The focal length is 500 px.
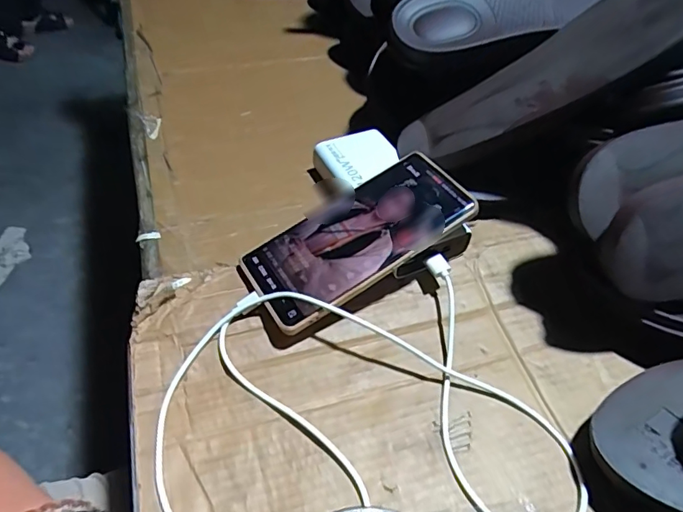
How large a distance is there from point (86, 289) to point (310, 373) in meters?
1.204

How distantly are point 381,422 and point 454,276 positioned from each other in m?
0.128

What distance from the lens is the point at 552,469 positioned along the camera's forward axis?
0.977 feet

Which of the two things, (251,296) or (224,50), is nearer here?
(251,296)

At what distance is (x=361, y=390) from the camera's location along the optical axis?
32.6 cm

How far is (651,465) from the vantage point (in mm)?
269

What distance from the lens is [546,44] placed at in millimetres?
399

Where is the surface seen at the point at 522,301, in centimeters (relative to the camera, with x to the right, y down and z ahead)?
(13.8, 3.4, 38.0)

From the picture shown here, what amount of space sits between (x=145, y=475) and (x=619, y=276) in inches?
12.21

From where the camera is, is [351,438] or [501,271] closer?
[351,438]

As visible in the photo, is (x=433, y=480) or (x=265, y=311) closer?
(x=433, y=480)

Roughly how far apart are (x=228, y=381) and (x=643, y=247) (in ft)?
0.893

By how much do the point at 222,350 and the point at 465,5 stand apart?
345 millimetres

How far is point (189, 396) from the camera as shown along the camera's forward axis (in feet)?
1.031

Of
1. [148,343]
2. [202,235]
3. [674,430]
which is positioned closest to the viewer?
[674,430]

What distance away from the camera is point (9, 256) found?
137.8 cm

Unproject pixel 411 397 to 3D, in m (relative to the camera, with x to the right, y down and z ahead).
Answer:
(0.046, 0.093, 0.326)

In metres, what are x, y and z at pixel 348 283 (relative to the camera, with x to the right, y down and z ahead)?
(0.005, 0.019, 0.335)

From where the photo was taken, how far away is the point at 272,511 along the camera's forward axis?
0.276 metres

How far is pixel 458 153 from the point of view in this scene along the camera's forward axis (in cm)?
38.9

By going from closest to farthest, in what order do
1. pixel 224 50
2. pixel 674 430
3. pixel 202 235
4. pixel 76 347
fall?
1. pixel 674 430
2. pixel 202 235
3. pixel 224 50
4. pixel 76 347

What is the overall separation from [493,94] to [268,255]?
0.221m

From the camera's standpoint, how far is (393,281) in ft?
1.219
